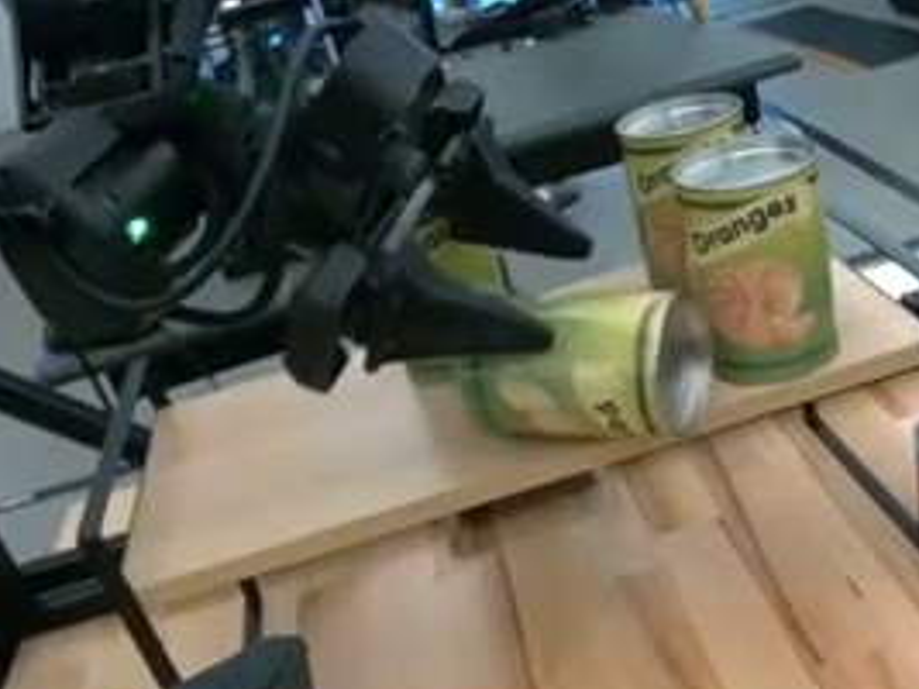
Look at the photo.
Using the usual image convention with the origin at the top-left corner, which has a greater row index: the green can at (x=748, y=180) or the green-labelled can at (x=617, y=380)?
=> The green-labelled can.
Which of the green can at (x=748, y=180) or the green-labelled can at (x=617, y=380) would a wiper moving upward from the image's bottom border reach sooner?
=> The green-labelled can.
